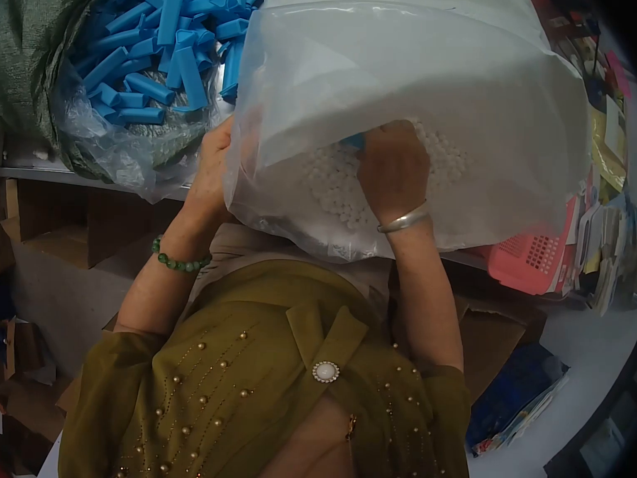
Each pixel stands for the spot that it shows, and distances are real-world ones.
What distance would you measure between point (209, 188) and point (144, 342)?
0.175 m

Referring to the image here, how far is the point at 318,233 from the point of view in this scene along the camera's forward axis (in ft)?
0.996

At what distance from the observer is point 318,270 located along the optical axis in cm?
34.9

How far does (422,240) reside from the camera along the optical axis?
0.233 metres

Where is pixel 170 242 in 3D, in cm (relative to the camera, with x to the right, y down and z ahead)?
(-14.4, 0.3, 21.9)

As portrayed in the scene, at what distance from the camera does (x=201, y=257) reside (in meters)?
0.255

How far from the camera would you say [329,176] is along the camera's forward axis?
0.314 meters

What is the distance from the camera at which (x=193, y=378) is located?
0.156 meters

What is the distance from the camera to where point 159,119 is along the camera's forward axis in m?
0.273

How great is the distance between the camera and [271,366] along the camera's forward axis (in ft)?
0.587

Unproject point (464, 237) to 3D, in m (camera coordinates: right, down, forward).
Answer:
(0.188, -0.003, 0.290)

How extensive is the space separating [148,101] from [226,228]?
0.242 m

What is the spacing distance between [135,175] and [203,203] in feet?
0.336

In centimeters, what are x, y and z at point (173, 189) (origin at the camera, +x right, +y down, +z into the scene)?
(-16.7, -6.1, 26.0)

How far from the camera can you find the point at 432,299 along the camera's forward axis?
9.76 inches
